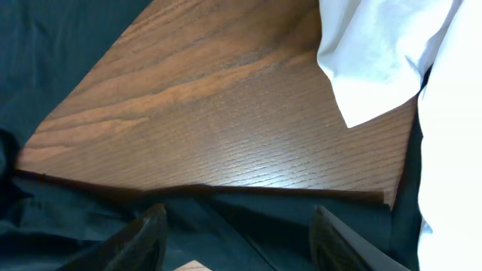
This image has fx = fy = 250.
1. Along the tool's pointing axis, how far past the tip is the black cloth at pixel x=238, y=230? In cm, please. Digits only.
9.6
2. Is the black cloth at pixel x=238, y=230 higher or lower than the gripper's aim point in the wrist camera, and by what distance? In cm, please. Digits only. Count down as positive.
+10.3
